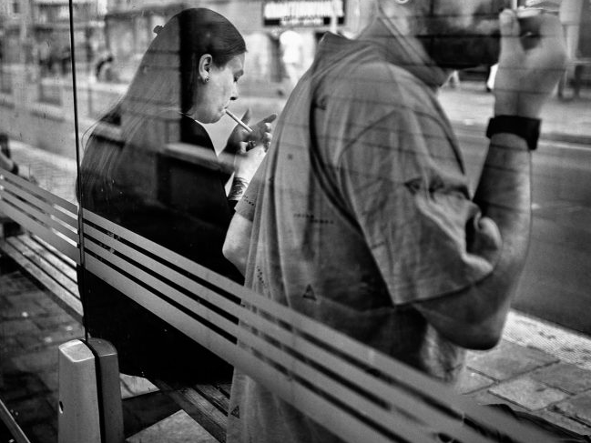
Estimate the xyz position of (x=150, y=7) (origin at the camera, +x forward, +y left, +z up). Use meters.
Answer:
(2.10, 0.40, 0.60)

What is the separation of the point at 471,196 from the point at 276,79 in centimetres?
59

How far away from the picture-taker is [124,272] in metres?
2.29

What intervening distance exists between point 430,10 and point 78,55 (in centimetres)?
152

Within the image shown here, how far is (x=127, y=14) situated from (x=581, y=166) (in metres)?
1.41

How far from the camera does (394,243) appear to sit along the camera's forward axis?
52.2 inches

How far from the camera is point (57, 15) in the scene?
2702 mm

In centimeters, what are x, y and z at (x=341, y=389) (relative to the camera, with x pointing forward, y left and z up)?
(149, -9, -33)

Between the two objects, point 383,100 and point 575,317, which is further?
point 575,317

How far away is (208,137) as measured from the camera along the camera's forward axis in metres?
1.92

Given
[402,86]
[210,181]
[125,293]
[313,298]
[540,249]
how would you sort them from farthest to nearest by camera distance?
1. [540,249]
2. [125,293]
3. [210,181]
4. [313,298]
5. [402,86]

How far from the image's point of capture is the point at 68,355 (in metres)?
2.40

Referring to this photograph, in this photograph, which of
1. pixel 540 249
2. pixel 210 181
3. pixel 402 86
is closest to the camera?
pixel 402 86

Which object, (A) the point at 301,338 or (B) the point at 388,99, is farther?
(A) the point at 301,338

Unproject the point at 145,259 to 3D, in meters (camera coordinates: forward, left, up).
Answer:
(2.16, 0.43, -0.11)

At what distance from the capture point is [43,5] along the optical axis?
295 cm

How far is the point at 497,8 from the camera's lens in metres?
1.11

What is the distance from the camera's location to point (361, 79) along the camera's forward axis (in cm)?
136

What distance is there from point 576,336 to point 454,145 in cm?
359

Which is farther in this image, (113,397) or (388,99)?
(113,397)

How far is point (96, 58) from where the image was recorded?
7.88 feet

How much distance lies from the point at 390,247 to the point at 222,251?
64cm

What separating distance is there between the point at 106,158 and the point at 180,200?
43cm
